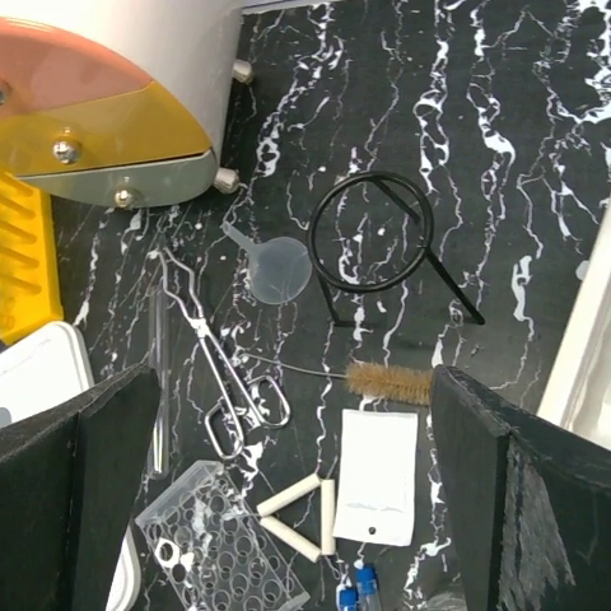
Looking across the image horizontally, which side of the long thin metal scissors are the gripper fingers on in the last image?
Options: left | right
right

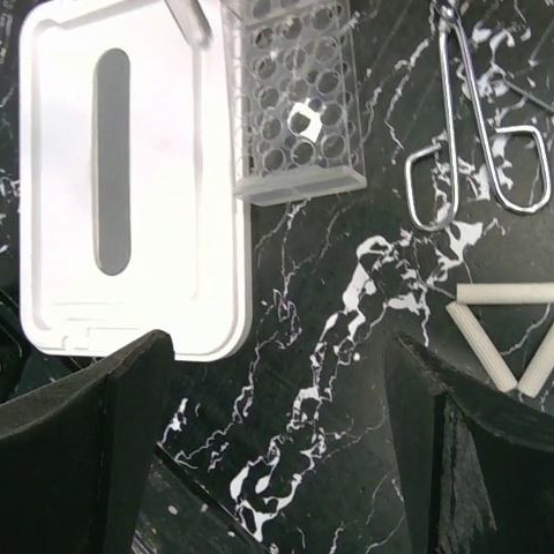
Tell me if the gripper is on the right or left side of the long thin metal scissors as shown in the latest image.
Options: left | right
left

